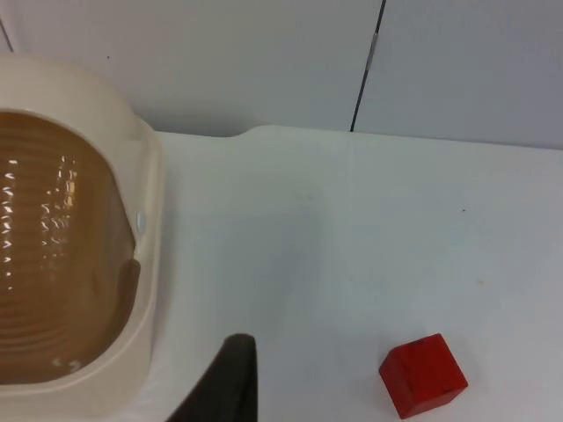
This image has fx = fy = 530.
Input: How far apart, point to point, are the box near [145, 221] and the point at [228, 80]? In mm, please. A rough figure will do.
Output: 289
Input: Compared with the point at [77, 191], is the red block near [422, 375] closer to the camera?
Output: Nope.
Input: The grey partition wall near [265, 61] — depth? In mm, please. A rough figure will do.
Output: 608
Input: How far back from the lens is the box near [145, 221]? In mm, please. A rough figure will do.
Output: 401
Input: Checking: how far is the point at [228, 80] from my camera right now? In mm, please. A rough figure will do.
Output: 633
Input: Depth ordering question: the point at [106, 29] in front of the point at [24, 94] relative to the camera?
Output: Nope.
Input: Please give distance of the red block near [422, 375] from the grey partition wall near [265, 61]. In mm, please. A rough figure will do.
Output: 374
